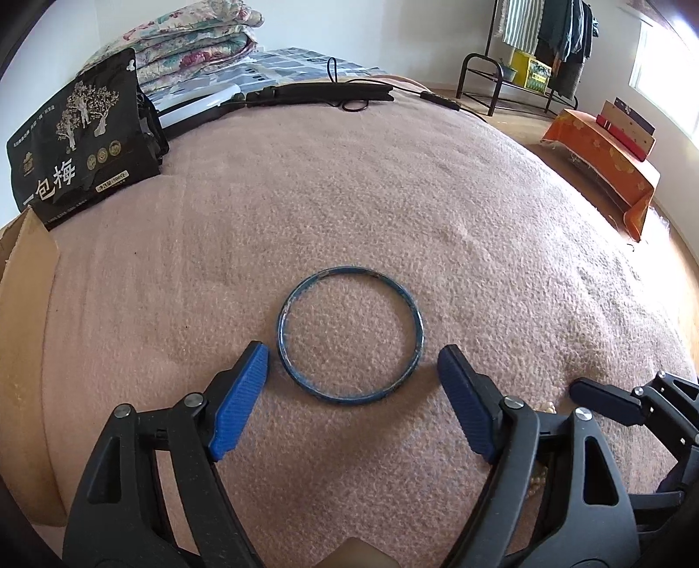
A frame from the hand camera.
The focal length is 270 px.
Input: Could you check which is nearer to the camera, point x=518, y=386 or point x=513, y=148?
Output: Point x=518, y=386
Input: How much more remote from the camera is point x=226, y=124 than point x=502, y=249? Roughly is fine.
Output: 12 centimeters
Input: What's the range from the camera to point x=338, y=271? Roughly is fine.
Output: 14 centimeters
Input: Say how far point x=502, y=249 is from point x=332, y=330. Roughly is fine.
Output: 13 centimeters
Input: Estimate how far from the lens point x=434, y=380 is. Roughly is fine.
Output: 11 centimeters
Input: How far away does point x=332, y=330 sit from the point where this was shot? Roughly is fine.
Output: 13 centimeters
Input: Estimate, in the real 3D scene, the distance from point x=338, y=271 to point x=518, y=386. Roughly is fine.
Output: 12 centimeters
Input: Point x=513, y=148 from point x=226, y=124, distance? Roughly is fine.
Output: 38 centimeters
